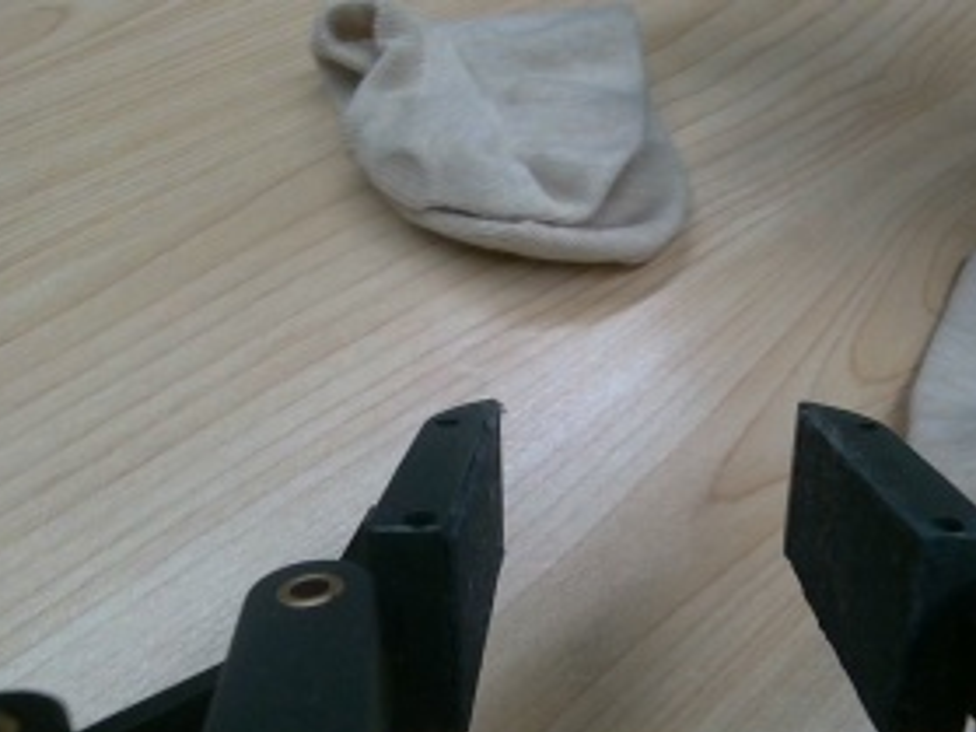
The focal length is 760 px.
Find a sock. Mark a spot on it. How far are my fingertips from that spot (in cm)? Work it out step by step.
Where the fingertips would meet: at (638, 471), depth ≈ 11.4 cm
Sock: at (508, 141), depth ≈ 16.8 cm
Forward = object depth - fingertip depth = 16.8 - 11.4 = 5.4 cm
Right of the fingertips ≈ -2.4 cm
Down from the fingertips ≈ -6.9 cm
Total distance = √(forward² + right² + down²) = √(5.4² + (-2.4)² + (-6.9)²) = 9.1 cm
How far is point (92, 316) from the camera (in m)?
0.159
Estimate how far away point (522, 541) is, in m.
0.141
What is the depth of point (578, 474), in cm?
14.9
